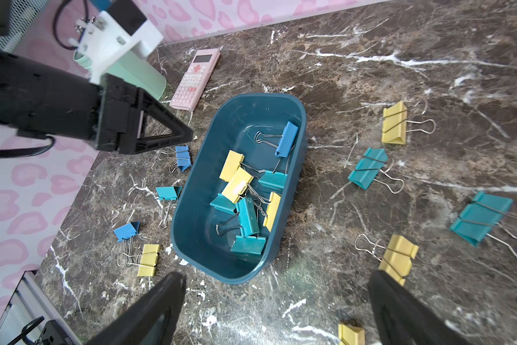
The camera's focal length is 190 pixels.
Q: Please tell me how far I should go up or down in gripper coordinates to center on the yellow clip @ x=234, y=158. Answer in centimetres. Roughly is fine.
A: Down: 4cm.
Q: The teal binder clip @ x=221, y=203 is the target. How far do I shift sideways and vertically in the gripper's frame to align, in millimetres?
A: Left: 89mm; down: 98mm.
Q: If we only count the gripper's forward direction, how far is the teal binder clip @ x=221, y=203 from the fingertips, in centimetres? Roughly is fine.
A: 20cm.
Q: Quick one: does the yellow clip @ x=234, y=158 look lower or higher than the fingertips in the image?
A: Higher.
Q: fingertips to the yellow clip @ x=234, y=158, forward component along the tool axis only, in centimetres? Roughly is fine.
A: 25cm.
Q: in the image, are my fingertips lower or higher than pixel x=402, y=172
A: Lower.
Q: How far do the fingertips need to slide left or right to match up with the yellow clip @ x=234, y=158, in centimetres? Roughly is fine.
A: Left: 7cm.
